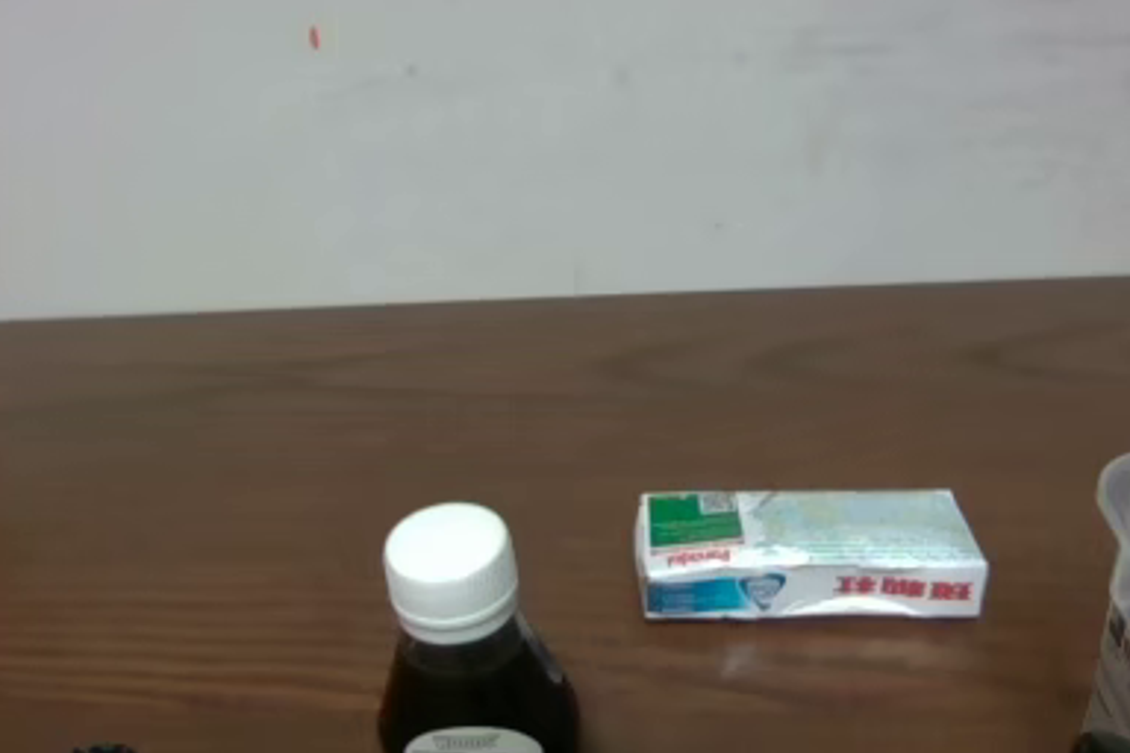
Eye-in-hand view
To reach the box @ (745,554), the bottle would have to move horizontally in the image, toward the right.
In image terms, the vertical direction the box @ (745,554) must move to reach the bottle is down.
